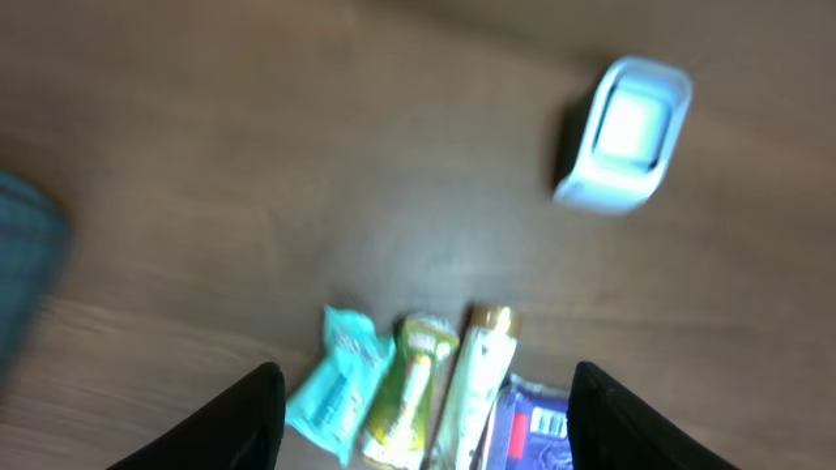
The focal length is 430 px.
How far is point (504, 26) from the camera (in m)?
0.492
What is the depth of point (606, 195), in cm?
43.6
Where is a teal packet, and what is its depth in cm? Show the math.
Position in the image: (329, 405)
Opposite edges: (316, 444), (365, 316)
Size in the image = √((365 − 316)² + (444 − 316)²) = 137 px
Physical size ≈ 12.5 cm
Distance = focal length × physical size / size in the image = 430 × 12.5 / 137 = 39.2 cm
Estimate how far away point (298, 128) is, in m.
0.443
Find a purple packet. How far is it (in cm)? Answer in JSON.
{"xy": [527, 432], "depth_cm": 37.2}
